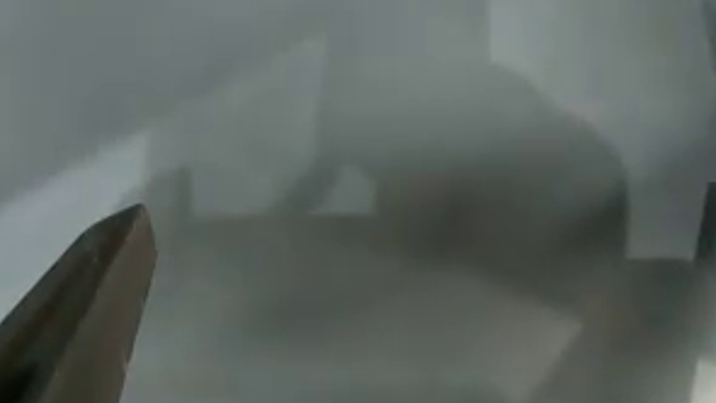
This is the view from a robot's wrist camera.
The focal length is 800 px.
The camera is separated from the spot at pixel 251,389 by 137 millimetres.
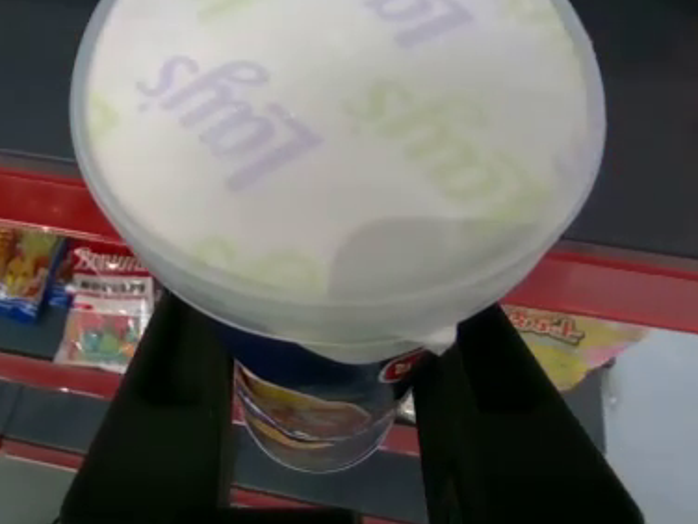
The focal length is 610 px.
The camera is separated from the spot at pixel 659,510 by 1255 millimetres.
